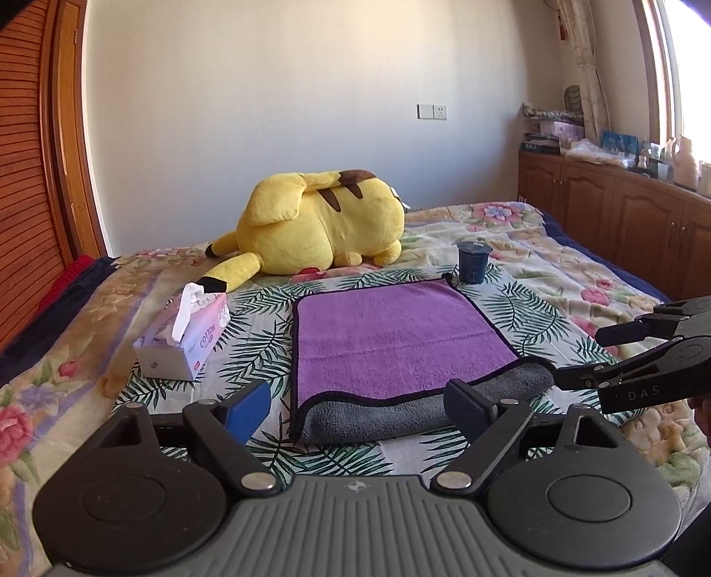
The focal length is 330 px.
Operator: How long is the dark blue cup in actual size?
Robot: 8.2 centimetres.
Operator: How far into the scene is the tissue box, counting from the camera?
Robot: 36.8 centimetres.
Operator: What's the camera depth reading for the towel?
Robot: 43.8 centimetres.
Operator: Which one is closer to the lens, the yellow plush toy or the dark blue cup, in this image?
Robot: The dark blue cup.
